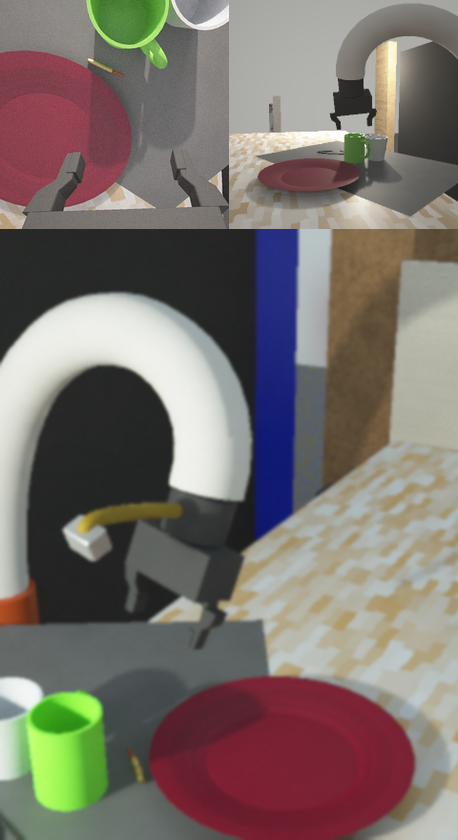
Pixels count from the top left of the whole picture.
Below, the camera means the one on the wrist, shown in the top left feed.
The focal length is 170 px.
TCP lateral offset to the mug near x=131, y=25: 0.5 centimeters to the right
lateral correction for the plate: left
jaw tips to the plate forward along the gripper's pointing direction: 9.8 centimeters
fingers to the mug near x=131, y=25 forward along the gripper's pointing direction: 15.8 centimeters
